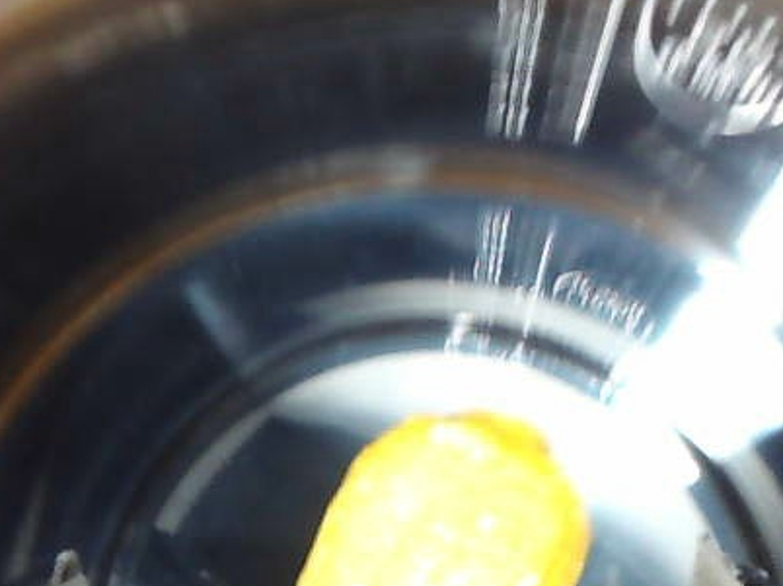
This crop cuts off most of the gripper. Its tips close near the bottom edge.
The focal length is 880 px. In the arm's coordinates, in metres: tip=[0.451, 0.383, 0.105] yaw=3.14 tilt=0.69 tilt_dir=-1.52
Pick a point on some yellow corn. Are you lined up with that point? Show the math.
Yellow corn: pixel (441, 532)
Where the gripper would land if it went straight down: (396, 579)
Error right in the picture ≈ 0.007 m
Error up in the picture ≈ 0.006 m
Picture right, in the arm's axes = (cos(yaw), sin(yaw)) = (cos(3.14), sin(3.14)) = (-1.000, 0.002)
Picture up, in the arm's axes = (-sin(yaw), cos(yaw)) = (-0.002, -1.000)
Move = error right · picture right + error up · picture up = 0.007 · (-1.000, 0.002) + 0.006 · (-0.002, -1.000) = (-0.007, -0.006) m
Goal = tip + move = (0.451, 0.383) + (-0.007, -0.006) = (0.444, 0.377) m
Distance to move = √((-0.007)² + (-0.006)²) = 0.009 m
Lined up (within 0.02 m)? 0.009 < 0.02, so yes
